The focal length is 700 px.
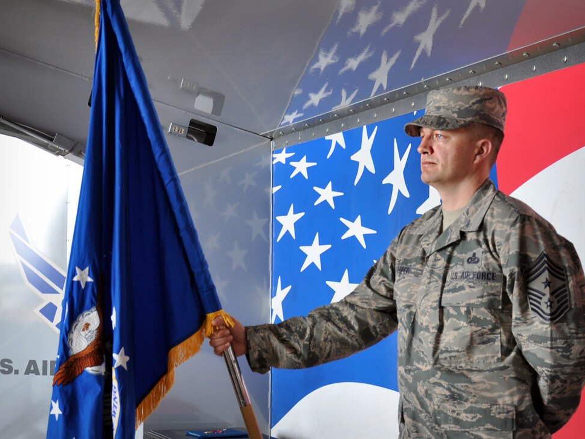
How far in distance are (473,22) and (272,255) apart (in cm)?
185

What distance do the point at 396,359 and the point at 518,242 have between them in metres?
1.44

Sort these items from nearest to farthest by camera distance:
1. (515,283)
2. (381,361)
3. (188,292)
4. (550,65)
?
(515,283)
(188,292)
(550,65)
(381,361)

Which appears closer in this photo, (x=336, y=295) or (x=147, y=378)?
(x=147, y=378)

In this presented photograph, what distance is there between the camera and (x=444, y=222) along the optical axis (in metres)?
2.05

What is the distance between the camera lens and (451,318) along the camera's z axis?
187cm

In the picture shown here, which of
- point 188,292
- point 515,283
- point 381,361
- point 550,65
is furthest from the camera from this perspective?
point 381,361

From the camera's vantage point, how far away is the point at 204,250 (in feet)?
11.7

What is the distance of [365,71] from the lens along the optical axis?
9.90 ft

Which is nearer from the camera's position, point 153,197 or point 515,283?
point 515,283

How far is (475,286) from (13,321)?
6.42ft

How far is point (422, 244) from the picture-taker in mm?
2075

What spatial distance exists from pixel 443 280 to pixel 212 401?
1.95 m

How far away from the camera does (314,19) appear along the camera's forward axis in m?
2.75

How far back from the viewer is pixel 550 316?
1.66 meters

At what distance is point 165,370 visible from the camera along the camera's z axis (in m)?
2.00

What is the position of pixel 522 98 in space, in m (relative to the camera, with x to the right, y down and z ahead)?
(0.87, -0.46, 2.63)

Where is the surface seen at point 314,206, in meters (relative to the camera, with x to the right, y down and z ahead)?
(0.11, -0.07, 3.62)

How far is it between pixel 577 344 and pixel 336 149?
202cm

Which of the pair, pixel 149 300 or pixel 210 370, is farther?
pixel 210 370

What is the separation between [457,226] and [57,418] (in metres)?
1.20

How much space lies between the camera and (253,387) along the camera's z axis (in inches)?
147

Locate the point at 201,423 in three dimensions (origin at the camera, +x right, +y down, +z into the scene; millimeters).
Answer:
(-454, 1020, 3494)
